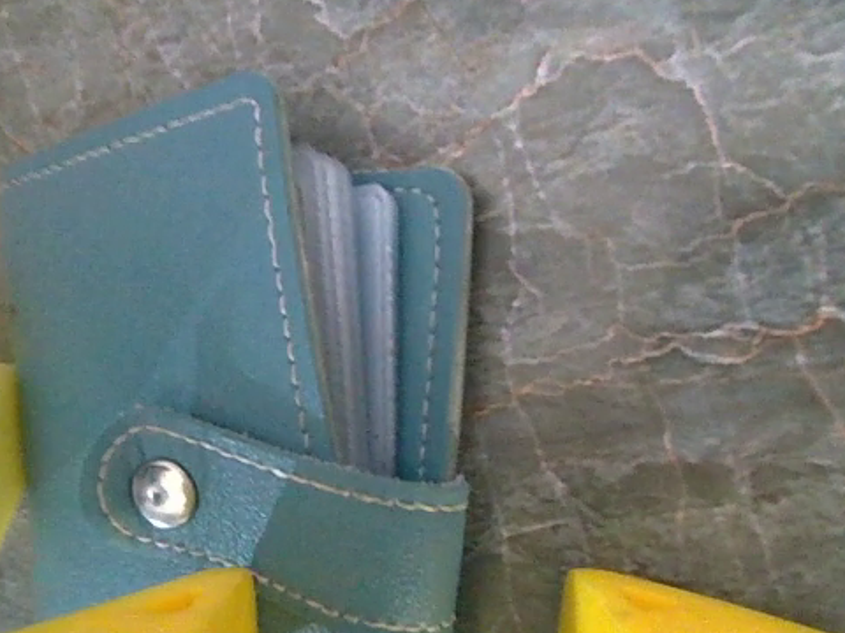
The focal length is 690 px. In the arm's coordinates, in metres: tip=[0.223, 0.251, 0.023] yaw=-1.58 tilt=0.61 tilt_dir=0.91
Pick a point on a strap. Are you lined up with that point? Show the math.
Strap: pixel (347, 537)
Spot straight below the gripper: (409, 595)
Gap right in the image ≈ -0.001 m
Gap up in the image ≈ 0.012 m
Image right, in the arm's axes = (cos(yaw), sin(yaw)) = (cos(-1.58), sin(-1.58)) = (-0.009, -1.000)
Image up, in the arm's axes = (-sin(yaw), cos(yaw)) = (1.000, -0.009)
Move = gap right × image right + gap up × image up = -0.001 × (-0.009, -1.000) + 0.012 × (1.000, -0.009) = (0.012, 0.001) m
Target = tip + move = (0.223, 0.251) + (0.012, 0.001) = (0.235, 0.252) m
Distance to move = √(0.012² + 0.001²) = 0.012 m
Lined up (within 0.02 m)? 0.012 < 0.02, so yes
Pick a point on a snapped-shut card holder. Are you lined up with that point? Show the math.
Snapped-shut card holder: pixel (189, 326)
Spot straight below the gripper: (409, 595)
Gap right in the image ≈ -0.027 m
Gap up in the image ≈ 0.037 m
Image right, in the arm's axes = (cos(yaw), sin(yaw)) = (cos(-1.58), sin(-1.58)) = (-0.009, -1.000)
Image up, in the arm's axes = (-sin(yaw), cos(yaw)) = (1.000, -0.009)
Move = gap right × image right + gap up × image up = -0.027 × (-0.009, -1.000) + 0.037 × (1.000, -0.009) = (0.037, 0.027) m
Target = tip + move = (0.223, 0.251) + (0.037, 0.027) = (0.260, 0.278) m
Distance to move = √(0.037² + 0.027²) = 0.046 m
Lined up (within 0.02 m)? 0.046 ≥ 0.02, so no
